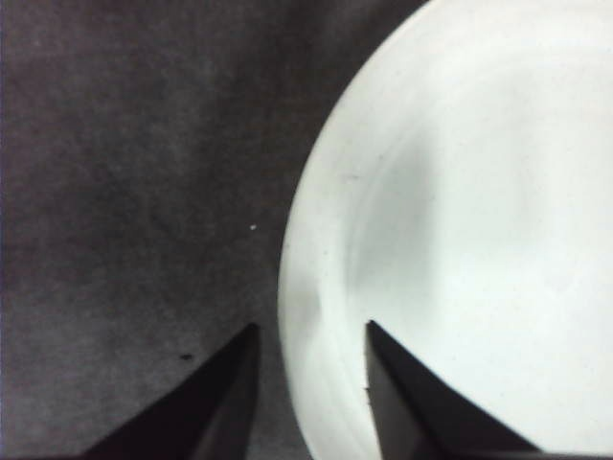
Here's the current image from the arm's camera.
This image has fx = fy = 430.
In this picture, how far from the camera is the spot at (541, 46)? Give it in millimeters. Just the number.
136
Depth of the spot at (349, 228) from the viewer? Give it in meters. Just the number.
0.135
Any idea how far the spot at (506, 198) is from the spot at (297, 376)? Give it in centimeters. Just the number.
9.0
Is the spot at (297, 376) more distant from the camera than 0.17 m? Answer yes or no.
no
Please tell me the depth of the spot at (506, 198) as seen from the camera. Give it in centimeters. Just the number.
14.8
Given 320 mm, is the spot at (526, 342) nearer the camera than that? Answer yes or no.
yes
